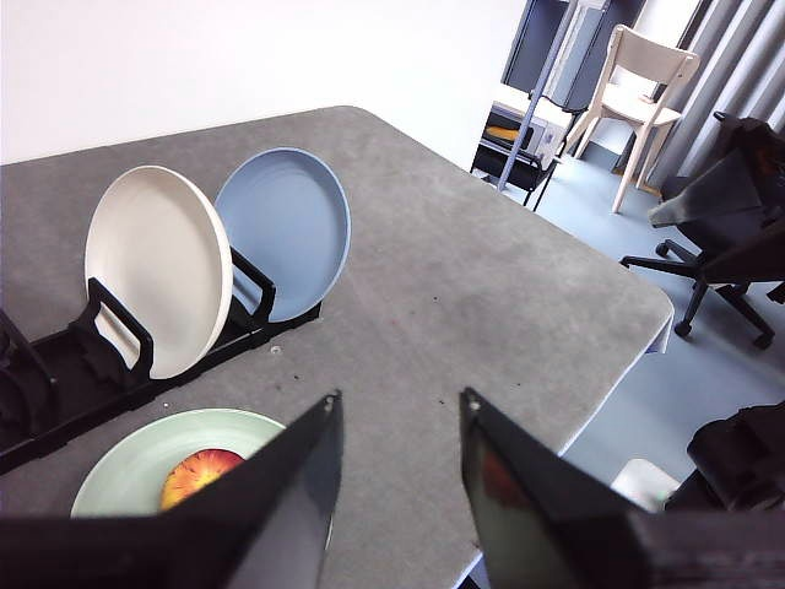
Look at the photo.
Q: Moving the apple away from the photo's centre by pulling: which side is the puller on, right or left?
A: left
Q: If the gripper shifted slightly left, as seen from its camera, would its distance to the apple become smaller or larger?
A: smaller
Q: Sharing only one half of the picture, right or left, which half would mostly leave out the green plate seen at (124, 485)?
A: right
